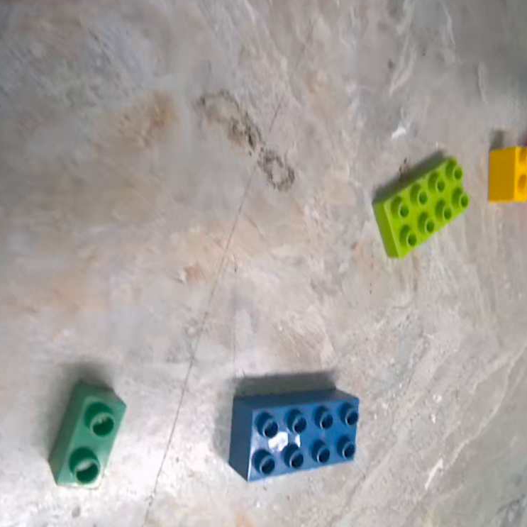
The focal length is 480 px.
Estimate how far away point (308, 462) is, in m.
0.23
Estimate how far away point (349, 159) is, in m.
0.25
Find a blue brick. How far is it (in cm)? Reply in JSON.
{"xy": [295, 431], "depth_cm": 22.1}
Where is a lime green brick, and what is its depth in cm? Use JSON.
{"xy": [418, 210], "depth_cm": 26.5}
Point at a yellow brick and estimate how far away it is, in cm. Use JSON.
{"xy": [512, 162], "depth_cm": 30.1}
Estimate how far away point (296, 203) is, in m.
0.23
